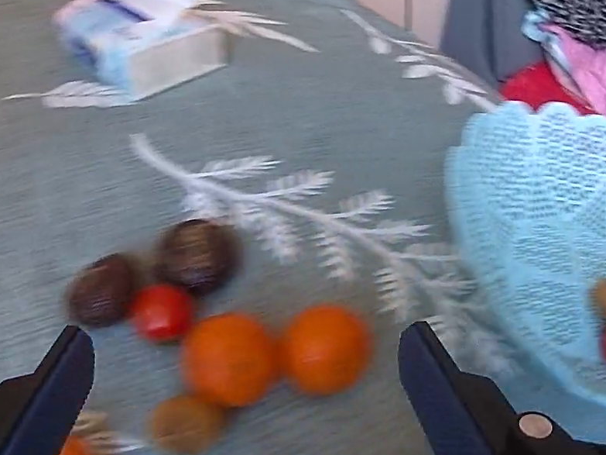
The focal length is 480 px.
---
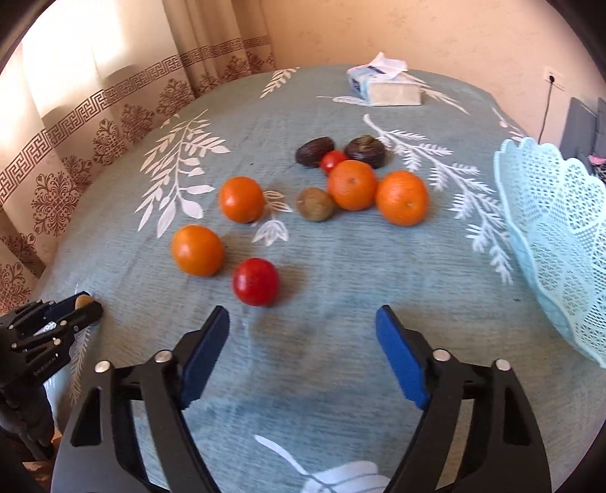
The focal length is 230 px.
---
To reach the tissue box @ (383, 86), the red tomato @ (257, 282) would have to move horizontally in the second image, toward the right.
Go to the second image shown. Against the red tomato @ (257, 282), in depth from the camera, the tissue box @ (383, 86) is farther.
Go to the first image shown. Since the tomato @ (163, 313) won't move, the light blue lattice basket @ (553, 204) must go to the left in the image to meet it.
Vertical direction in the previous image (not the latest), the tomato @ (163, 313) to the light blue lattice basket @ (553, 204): up.
